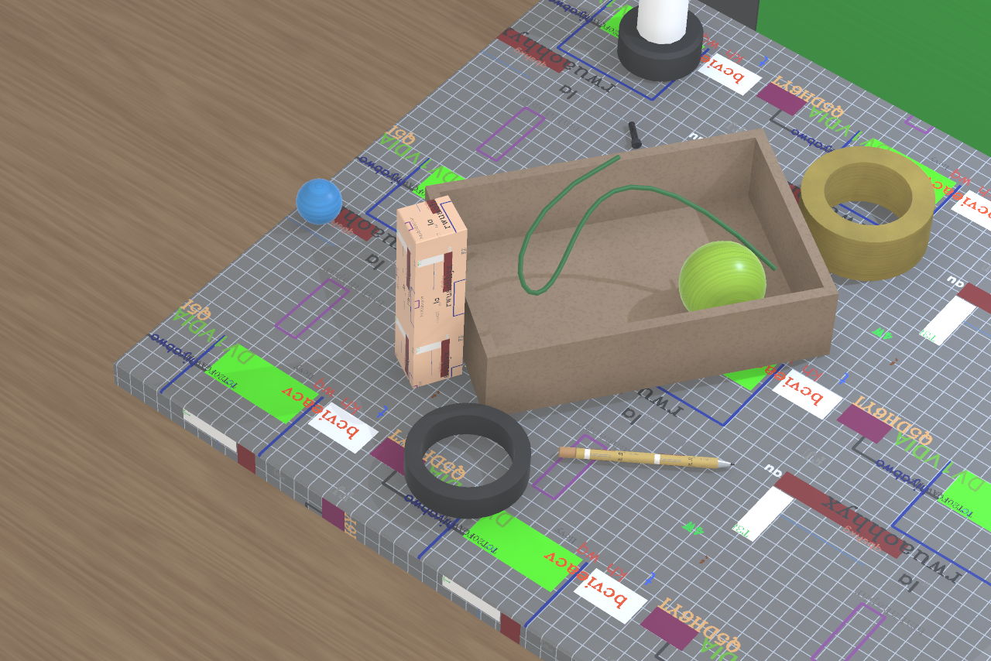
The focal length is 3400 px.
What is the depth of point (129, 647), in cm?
371.5
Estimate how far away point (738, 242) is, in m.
2.932
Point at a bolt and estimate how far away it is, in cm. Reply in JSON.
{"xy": [634, 136], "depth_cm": 301.0}
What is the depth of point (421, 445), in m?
2.743
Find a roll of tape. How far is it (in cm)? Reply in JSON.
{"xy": [467, 497], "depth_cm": 270.5}
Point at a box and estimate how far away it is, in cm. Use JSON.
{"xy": [430, 291], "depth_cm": 273.1}
